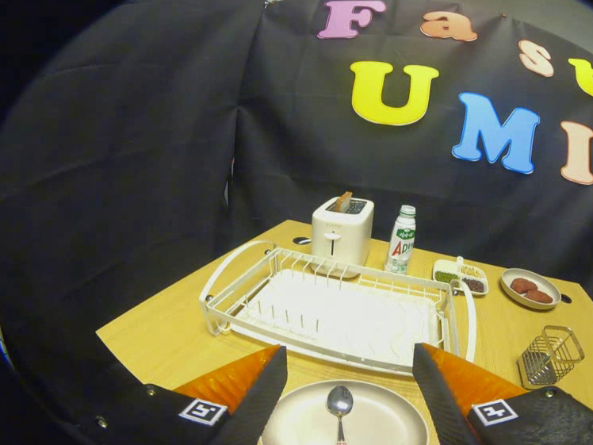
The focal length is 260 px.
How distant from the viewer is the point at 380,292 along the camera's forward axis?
1.604 ft

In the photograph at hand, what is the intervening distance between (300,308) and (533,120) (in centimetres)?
104.4

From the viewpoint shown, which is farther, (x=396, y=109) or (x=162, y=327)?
(x=396, y=109)

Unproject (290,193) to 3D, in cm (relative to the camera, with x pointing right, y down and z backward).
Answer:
(-2.5, -12.3, -97.9)

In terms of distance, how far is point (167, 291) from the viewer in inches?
19.71

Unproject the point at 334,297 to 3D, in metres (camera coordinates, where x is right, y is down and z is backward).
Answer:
(0.071, 0.166, -0.482)

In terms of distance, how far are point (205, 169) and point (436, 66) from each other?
942 mm

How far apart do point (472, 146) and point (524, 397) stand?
3.008ft

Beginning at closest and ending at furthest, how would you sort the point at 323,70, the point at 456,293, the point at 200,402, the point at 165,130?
the point at 200,402 < the point at 456,293 < the point at 165,130 < the point at 323,70

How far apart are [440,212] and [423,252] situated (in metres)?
0.198

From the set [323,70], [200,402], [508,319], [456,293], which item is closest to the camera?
[200,402]

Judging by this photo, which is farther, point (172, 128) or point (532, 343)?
point (172, 128)

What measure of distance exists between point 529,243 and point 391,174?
0.607 metres

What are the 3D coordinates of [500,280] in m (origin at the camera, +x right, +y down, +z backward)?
(0.532, 0.167, -0.515)

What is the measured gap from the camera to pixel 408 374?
272 millimetres

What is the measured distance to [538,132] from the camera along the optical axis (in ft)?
1.883

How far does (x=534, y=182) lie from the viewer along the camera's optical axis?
0.622 m

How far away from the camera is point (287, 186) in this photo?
3.183ft

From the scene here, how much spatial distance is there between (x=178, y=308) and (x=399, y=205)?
29.98 inches

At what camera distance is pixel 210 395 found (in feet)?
0.266

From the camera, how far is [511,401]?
0.147 ft

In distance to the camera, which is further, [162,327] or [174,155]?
[174,155]

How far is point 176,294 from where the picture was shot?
491 mm
